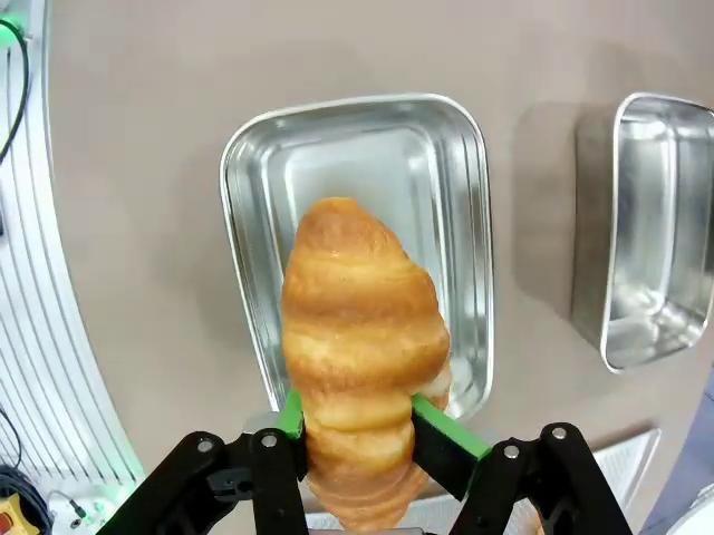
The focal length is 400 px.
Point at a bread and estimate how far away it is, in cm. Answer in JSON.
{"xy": [365, 334], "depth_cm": 10.7}
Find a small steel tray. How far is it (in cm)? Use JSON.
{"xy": [405, 155], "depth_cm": 23.0}
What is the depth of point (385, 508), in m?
0.123
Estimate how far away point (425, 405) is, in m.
0.118
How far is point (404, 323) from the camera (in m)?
0.110
